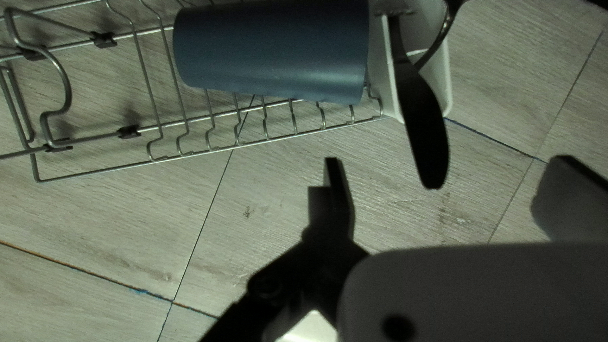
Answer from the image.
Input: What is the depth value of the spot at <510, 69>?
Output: 14.0 in.
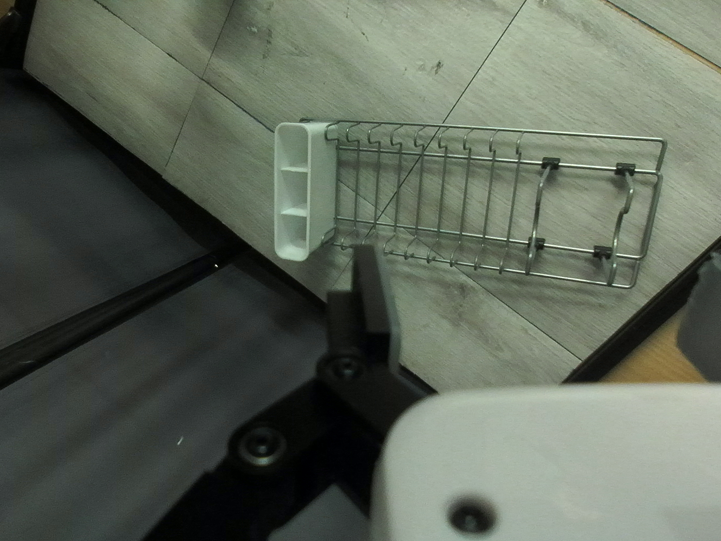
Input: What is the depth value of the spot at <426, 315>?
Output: 27.9 in.
